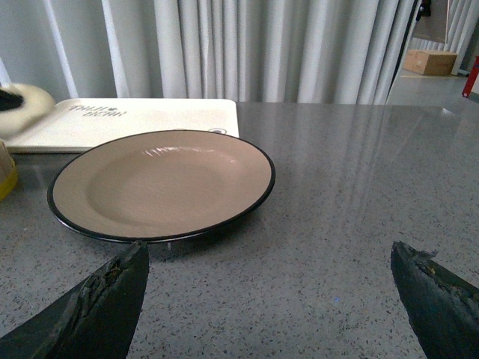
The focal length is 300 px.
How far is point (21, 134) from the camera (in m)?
0.514
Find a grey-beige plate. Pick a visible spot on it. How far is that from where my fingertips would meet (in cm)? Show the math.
Where the fingertips would meet: pixel (263, 250), depth ≈ 10.0 cm
Grey-beige plate: pixel (162, 186), depth ≈ 34.1 cm
Forward = object depth - fingertip depth = 34.1 - 10.0 = 24.1 cm
Right of the fingertips ≈ -9.7 cm
Down from the fingertips ≈ -1.9 cm
Total distance = √(forward² + right² + down²) = √(24.1² + (-9.7)² + (-1.9)²) = 26.0 cm
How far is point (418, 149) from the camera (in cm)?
49.4
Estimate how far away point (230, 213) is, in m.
0.256
